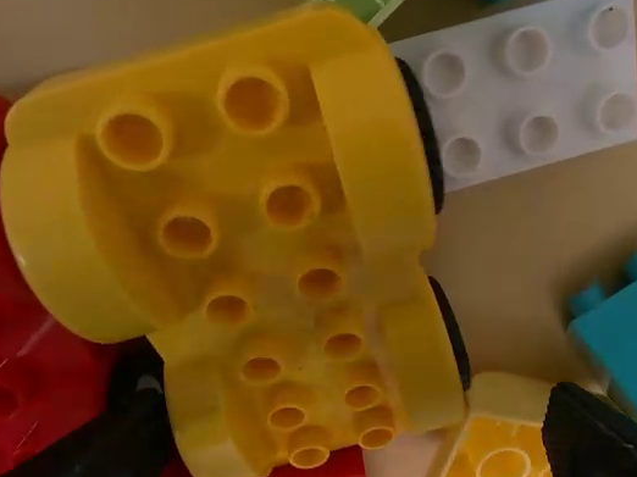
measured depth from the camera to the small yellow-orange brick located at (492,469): 110 mm.
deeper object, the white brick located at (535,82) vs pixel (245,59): The white brick located at (535,82).
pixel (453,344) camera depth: 93 mm.
